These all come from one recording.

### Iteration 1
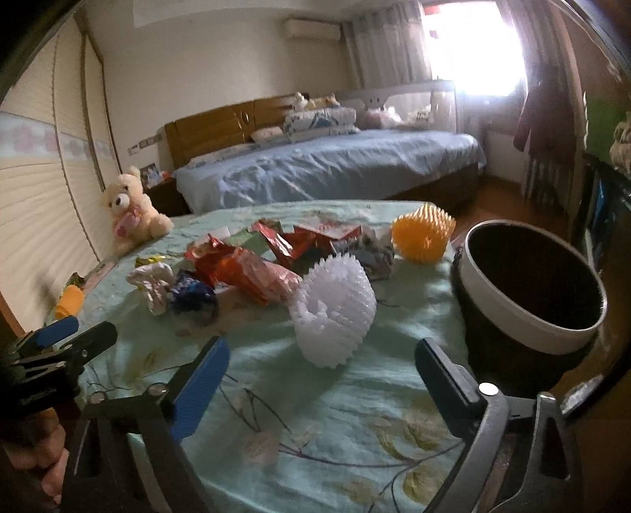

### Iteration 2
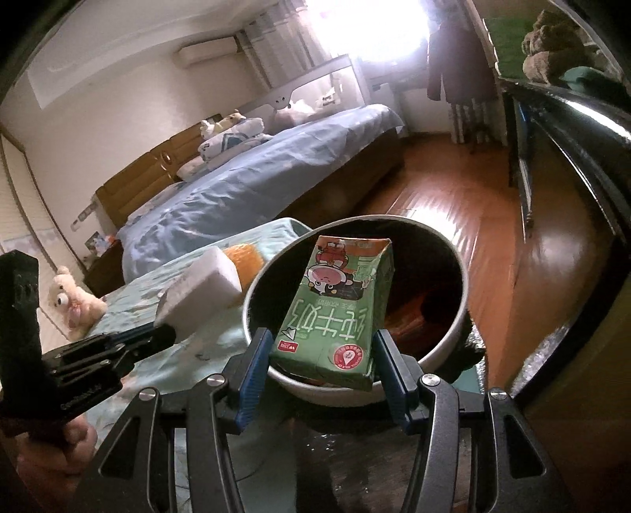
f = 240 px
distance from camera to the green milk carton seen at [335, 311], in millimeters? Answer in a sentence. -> Along the camera's viewing axis, the green milk carton seen at [335, 311] is 121mm out.
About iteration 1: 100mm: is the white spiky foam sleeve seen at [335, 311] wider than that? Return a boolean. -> false
